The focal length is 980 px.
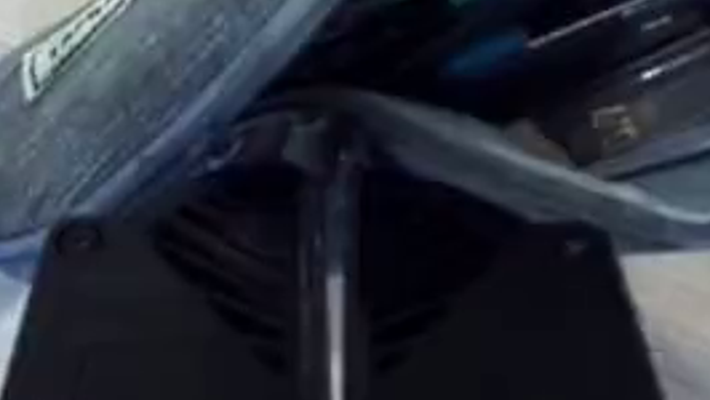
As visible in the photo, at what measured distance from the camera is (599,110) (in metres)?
0.234

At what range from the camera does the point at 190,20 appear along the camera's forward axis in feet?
0.660

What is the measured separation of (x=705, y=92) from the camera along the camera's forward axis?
9.08 inches

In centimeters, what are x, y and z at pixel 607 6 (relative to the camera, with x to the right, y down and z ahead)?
(5.7, -4.4, 21.8)

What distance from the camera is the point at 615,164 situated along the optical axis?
237mm

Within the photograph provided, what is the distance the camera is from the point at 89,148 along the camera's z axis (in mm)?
203

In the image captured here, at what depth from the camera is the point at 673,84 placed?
230 mm

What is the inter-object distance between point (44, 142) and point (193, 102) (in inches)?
1.71

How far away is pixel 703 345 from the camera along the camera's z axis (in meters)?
0.291

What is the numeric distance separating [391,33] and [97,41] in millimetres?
68

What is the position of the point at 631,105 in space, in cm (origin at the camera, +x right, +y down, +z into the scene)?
(6.5, -2.3, 23.3)

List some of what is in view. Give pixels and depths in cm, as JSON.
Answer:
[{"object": "grey bag", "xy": [254, 28], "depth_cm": 19.1}]

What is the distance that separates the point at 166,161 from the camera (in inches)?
7.57
